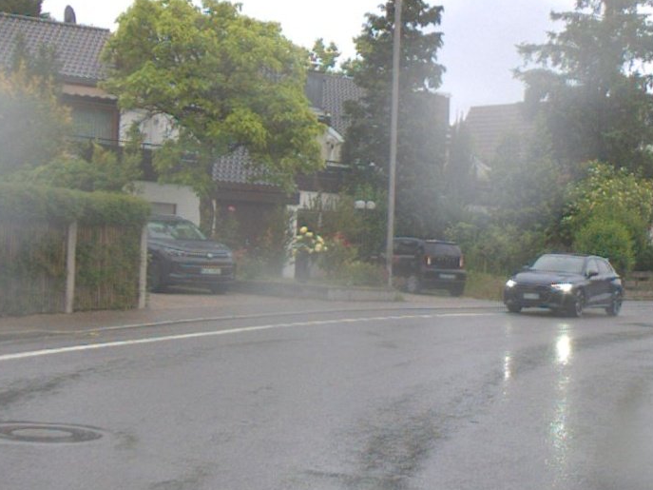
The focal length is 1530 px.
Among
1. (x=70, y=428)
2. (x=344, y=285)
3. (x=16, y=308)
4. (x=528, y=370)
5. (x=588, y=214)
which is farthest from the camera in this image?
(x=588, y=214)

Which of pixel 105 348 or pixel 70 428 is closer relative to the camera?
pixel 70 428

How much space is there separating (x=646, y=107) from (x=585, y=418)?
44.6 meters

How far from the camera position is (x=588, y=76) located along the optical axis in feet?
194

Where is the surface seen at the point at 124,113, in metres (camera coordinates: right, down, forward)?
(-6.03, -3.71, 45.77)

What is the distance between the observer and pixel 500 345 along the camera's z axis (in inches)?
898

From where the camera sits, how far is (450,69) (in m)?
49.6

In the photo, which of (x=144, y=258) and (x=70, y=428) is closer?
(x=70, y=428)

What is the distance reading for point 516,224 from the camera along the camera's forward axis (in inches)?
2133

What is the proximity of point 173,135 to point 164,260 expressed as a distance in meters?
12.1

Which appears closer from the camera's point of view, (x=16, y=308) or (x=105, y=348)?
(x=105, y=348)

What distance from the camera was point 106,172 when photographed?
91.7 ft

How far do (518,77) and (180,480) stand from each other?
50.0 m

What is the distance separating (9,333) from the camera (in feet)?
66.0

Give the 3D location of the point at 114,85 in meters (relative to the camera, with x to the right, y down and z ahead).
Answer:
(-5.28, -3.79, 38.24)

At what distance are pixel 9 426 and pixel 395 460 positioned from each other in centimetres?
291

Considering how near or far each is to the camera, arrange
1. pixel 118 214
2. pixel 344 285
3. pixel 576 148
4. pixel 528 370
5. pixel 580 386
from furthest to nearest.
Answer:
pixel 576 148, pixel 344 285, pixel 118 214, pixel 528 370, pixel 580 386

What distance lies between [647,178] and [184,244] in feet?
88.7

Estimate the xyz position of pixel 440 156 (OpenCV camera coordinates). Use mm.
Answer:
(3719, -2757, 49941)

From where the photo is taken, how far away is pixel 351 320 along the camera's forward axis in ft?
90.2

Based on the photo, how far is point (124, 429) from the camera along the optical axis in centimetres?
1133

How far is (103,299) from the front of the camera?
2624cm

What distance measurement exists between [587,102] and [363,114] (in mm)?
11239
